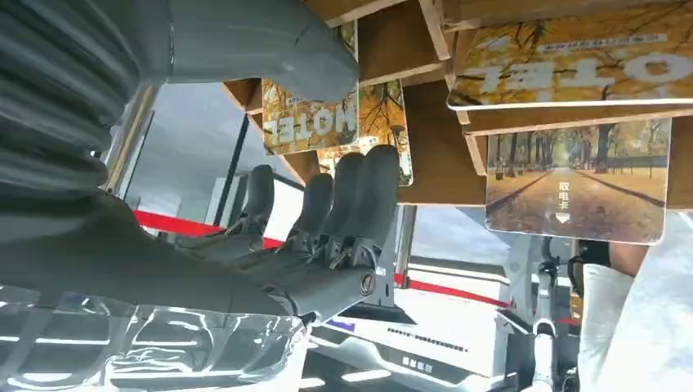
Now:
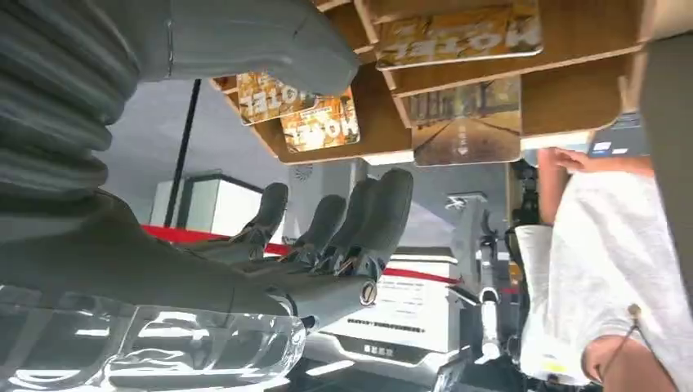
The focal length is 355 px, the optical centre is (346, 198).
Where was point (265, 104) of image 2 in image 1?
[292, 132]
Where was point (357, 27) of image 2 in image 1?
[423, 37]
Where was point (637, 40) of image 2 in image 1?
out of view
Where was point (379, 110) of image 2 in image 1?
[443, 148]
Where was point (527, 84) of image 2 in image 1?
[679, 130]
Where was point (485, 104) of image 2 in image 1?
[606, 154]
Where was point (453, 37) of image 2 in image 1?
[587, 58]
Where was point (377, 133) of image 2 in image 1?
[438, 177]
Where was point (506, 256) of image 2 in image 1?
[567, 283]
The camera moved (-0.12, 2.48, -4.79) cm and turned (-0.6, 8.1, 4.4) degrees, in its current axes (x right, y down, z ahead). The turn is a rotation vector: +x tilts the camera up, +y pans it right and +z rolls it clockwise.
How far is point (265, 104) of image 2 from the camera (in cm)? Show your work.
In image 1: (292, 132)
Lens distortion: small
Without the rotation = (292, 132) rotated by (0.6, -8.1, -4.4) degrees = (234, 132)
Shift in x = 234 - 265 = -31 px
Pixels from centre = 234 - 346 = -112 px
Depth = (focal length × move right - pixels from centre × move ahead) / shift = (355 × (-0.12) - (-112) × (-4.79)) / (-31) = (-42.6 - 536.48) / (-31) = -579.08 / (-31) = 18.7 cm
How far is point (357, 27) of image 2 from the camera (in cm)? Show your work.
In image 1: (423, 37)
Lens distortion: small
Without the rotation = (423, 37) rotated by (0.6, -8.1, -4.4) degrees = (360, 32)
Shift in y = 32 - 27 = 5 px, too small to triangulate
Depth ≈ 17.0 cm
